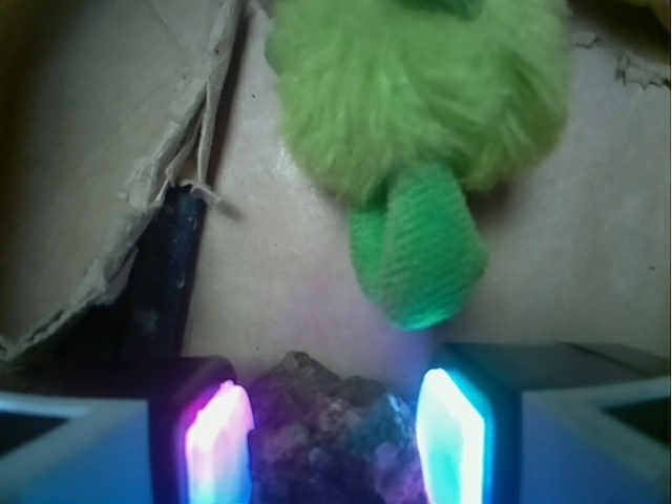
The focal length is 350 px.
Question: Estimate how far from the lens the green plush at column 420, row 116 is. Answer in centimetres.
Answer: Roughly 4.5 centimetres.

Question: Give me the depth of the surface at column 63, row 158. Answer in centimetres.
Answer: That's 8.5 centimetres.

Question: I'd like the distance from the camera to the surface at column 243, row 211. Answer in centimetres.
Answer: Around 7.5 centimetres.

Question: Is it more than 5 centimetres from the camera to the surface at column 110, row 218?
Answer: Yep

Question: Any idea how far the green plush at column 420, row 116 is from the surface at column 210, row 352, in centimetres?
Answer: Best guess: 6.3 centimetres.

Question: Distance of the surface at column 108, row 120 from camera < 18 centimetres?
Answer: Yep

